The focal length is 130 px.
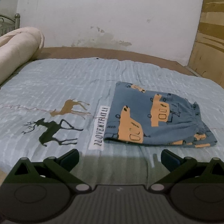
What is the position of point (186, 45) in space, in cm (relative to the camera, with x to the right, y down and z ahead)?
(89.8, -83.5, 121.7)

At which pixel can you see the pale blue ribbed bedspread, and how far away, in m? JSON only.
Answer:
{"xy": [63, 82], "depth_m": 0.389}

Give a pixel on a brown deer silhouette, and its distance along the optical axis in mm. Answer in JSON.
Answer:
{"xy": [71, 108], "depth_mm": 268}

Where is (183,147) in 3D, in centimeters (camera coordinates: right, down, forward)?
(12.7, 6.3, 19.6)

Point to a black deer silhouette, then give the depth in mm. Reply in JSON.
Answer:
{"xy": [51, 132], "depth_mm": 199}

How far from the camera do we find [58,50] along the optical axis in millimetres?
1122

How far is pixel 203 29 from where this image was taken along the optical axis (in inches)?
37.18

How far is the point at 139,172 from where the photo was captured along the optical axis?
0.154m

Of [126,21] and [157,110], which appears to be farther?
[126,21]

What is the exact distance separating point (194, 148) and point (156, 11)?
4.921 ft

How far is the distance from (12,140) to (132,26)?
4.859ft

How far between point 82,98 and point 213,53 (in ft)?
4.200

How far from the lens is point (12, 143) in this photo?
153mm

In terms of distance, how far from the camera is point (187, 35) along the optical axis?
3.738ft

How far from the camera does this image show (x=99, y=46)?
1.352 metres

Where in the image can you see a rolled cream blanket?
(6, 60)

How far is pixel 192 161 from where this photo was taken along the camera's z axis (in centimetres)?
7.8

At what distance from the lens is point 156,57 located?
1.307 meters

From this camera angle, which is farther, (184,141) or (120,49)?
(120,49)

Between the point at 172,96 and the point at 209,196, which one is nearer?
the point at 209,196

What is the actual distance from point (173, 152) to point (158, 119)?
7.4 cm
